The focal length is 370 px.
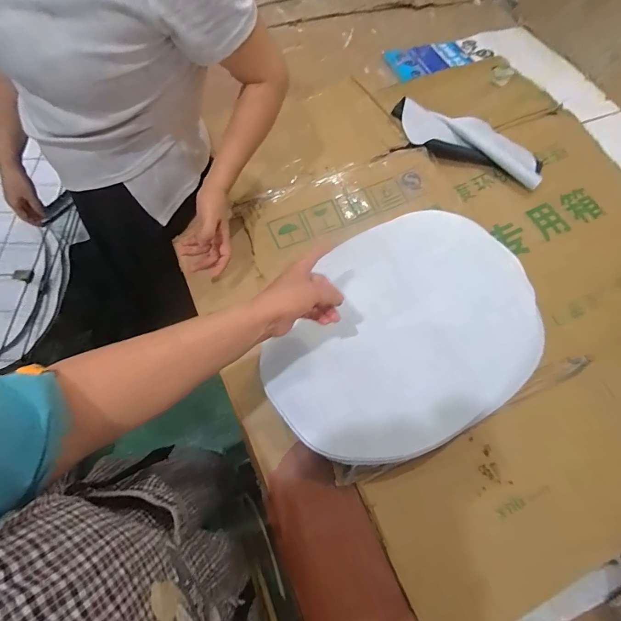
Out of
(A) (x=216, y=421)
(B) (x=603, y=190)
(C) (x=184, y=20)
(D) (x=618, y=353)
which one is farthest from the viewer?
(A) (x=216, y=421)

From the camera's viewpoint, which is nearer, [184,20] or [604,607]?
[184,20]

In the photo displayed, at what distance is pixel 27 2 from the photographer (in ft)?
1.409

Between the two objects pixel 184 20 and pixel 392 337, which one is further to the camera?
pixel 392 337

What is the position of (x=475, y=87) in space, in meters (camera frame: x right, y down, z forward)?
(0.430, -0.582, 0.952)

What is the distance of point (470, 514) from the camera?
1.855 ft

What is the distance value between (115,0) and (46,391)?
0.444 m

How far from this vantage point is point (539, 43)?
1.074 m

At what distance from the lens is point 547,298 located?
0.726 m

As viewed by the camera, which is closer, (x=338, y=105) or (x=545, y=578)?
(x=545, y=578)

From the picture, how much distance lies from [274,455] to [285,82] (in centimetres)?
58.6

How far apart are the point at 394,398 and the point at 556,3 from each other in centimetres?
120.9

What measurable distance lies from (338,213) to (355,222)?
3.9cm

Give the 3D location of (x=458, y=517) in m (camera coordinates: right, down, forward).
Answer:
(0.232, 0.326, 0.574)

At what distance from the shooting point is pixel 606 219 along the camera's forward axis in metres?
0.778

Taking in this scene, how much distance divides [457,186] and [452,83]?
36.6 cm

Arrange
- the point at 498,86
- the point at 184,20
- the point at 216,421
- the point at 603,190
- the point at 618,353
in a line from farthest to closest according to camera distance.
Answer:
the point at 216,421 → the point at 498,86 → the point at 603,190 → the point at 618,353 → the point at 184,20

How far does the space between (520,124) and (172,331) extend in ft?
3.244

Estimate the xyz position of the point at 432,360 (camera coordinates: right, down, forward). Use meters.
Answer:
(0.196, 0.080, 0.585)

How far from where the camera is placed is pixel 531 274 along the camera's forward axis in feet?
2.434

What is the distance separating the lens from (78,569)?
0.225m

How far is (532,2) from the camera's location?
106.3 cm

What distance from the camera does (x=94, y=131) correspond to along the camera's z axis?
1.791 feet
